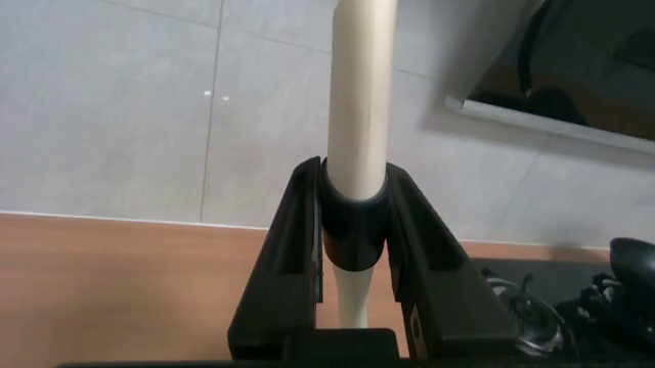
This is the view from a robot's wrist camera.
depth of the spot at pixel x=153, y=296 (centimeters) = 51
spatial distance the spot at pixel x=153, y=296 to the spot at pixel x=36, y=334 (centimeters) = 14
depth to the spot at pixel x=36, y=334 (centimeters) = 42
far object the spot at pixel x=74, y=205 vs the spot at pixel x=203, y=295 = spot at pixel x=74, y=205
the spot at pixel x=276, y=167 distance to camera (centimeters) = 69
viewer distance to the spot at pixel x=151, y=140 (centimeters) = 60
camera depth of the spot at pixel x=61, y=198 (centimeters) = 62
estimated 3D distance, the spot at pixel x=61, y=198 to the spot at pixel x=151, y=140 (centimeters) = 21
